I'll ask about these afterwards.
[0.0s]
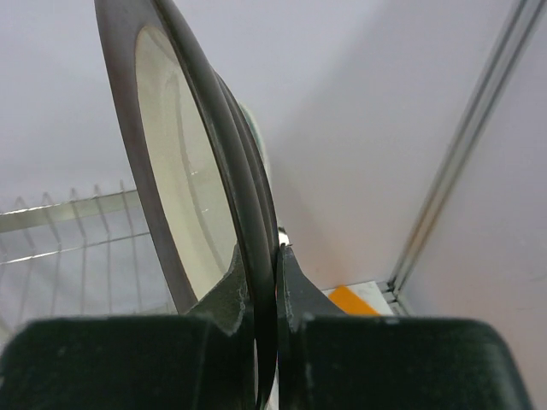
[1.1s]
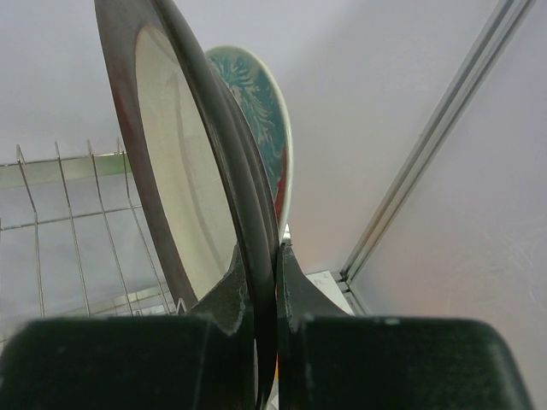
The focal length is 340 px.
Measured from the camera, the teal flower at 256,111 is 24.9 cm away.
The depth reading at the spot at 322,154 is 52.2 cm.
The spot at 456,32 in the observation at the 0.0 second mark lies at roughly 45.7 cm from the camera.
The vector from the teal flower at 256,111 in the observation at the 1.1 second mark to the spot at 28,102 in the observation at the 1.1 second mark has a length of 23.3 cm.
